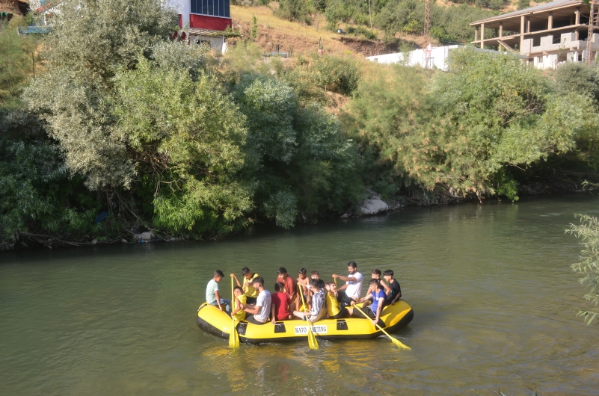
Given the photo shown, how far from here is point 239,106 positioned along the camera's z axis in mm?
20878

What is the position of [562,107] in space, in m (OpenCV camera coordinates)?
(13.95, -4.77, 29.13)

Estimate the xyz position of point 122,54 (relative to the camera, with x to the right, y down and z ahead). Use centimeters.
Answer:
(-664, -539, 2016)

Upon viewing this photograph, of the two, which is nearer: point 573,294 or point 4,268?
point 573,294

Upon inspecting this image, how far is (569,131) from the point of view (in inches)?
1132

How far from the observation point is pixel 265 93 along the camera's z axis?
73.8 ft

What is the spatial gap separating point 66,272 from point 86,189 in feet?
16.4

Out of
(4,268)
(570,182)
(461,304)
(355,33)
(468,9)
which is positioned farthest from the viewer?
(468,9)

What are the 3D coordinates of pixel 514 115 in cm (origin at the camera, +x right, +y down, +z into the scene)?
(1164, -448, 2974)

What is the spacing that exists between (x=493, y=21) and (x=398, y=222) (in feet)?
131

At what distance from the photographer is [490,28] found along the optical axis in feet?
222

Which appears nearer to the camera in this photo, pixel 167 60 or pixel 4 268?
pixel 4 268

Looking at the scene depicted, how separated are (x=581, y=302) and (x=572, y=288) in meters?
1.23

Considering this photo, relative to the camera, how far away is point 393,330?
1117 centimetres

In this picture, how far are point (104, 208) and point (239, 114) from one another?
6.27 metres

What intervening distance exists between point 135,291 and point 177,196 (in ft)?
21.7

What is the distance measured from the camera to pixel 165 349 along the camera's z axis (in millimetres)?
10397

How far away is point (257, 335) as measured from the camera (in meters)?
10.6

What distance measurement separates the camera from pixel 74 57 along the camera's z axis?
65.8 feet

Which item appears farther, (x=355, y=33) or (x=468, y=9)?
(x=468, y=9)

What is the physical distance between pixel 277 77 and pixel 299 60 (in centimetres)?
988

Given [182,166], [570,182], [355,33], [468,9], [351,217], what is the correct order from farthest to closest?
[468,9] → [355,33] → [570,182] → [351,217] → [182,166]

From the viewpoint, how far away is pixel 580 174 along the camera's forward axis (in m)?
34.8
